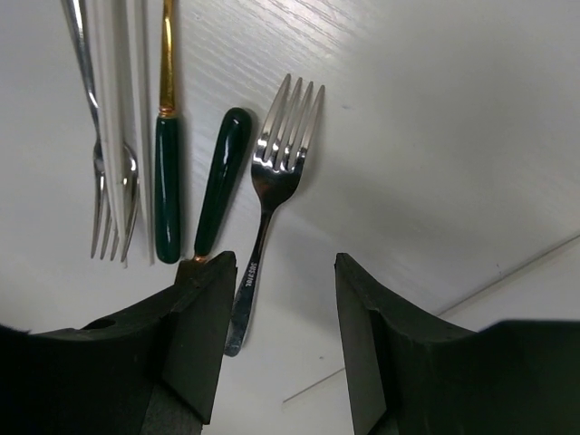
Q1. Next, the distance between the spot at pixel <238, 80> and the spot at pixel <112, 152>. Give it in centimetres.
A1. ~7.7 centimetres

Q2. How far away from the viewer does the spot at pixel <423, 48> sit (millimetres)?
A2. ~140 millimetres

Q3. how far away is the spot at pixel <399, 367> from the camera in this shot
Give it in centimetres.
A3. ~5.6 centimetres

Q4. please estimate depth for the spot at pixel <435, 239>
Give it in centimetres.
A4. ~17.2 centimetres

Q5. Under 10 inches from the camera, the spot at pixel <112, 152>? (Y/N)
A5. Y

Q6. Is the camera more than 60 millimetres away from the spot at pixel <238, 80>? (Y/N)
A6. Y

